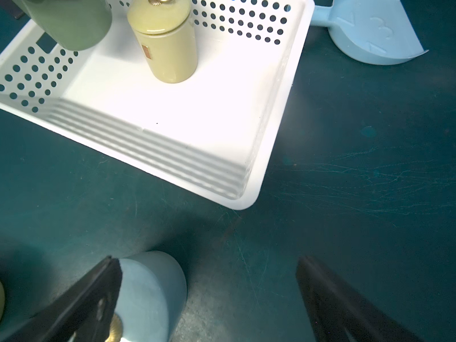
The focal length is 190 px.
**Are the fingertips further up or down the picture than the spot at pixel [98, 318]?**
The fingertips are further up in the picture.

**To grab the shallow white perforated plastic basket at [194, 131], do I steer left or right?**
I'm going with left.

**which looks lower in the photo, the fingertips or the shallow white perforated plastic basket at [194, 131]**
The fingertips are lower in the photo.

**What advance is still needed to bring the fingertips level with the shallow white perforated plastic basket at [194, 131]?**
Around 21.1 cm to go.

